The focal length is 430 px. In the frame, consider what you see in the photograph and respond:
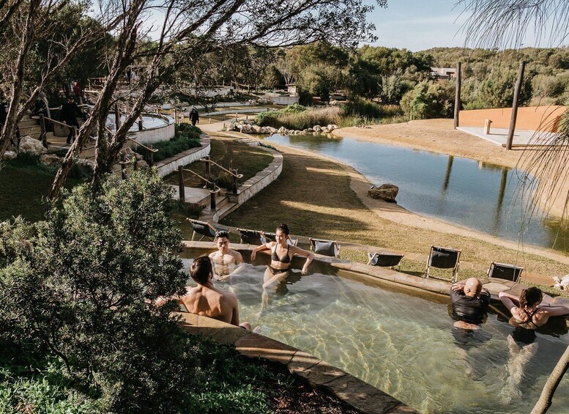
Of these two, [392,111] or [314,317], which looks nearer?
[314,317]

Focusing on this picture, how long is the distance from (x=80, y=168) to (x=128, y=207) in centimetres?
967

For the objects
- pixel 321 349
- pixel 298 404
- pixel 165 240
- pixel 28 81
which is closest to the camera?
pixel 165 240

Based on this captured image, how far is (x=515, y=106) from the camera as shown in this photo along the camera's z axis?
2233 cm

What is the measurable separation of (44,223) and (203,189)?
37.0 ft

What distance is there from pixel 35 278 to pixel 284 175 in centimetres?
1645

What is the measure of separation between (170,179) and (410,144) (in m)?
21.6

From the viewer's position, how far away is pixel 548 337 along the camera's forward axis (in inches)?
241

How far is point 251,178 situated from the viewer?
16.1 metres

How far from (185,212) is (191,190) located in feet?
8.00

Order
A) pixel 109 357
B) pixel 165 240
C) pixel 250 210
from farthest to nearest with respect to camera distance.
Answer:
pixel 250 210, pixel 165 240, pixel 109 357

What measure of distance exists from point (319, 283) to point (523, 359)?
127 inches

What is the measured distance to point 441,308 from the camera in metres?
6.68

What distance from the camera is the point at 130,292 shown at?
2676 mm

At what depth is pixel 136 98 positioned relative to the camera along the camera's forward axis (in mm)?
6766

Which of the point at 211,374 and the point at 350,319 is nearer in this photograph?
the point at 211,374

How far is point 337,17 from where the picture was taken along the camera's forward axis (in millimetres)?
6508

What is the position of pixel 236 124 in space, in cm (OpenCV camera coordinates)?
(-357, -615, 3241)

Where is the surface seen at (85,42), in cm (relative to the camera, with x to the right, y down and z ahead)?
(-327, -269, 709)

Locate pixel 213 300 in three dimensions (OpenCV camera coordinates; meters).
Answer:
(-0.83, 1.09, 5.08)

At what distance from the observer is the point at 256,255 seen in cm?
818

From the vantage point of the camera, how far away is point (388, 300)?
6.96 meters

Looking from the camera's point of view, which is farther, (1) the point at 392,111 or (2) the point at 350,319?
(1) the point at 392,111
